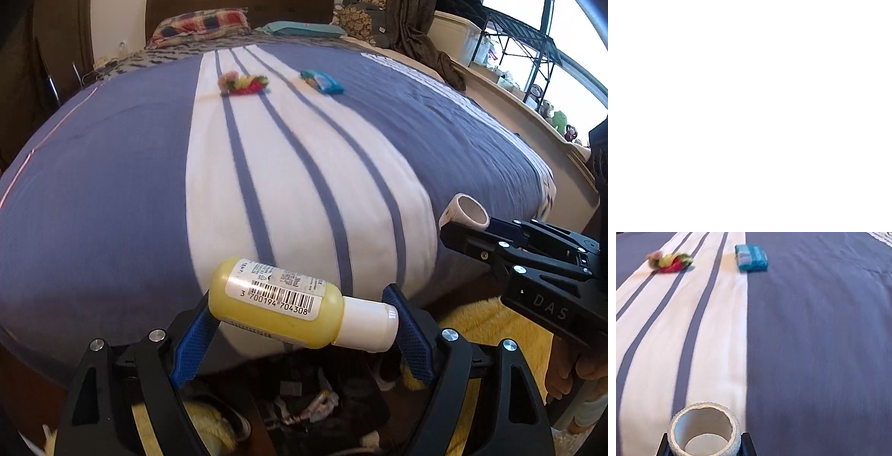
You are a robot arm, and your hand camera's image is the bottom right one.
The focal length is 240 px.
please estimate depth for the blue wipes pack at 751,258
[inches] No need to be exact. 13 in
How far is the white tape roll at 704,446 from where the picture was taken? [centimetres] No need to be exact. 12 cm
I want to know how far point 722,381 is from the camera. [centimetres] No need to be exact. 17 cm
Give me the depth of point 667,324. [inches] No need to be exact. 9 in
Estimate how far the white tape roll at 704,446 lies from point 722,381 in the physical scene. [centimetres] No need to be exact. 6 cm
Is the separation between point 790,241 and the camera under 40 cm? nope
